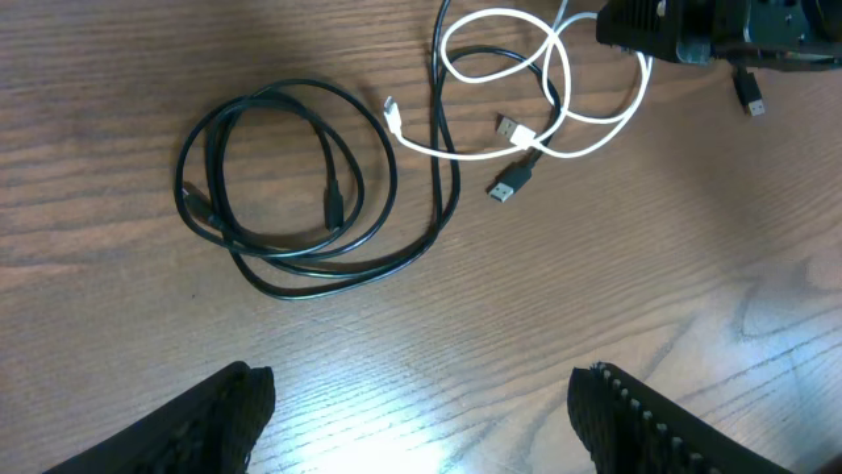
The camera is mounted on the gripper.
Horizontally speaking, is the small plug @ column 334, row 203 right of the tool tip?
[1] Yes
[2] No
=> 2
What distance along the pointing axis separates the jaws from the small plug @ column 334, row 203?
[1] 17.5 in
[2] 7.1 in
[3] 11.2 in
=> 2
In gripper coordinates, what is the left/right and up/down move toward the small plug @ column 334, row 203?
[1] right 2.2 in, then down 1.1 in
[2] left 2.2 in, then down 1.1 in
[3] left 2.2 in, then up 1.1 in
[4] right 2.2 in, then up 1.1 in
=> 2
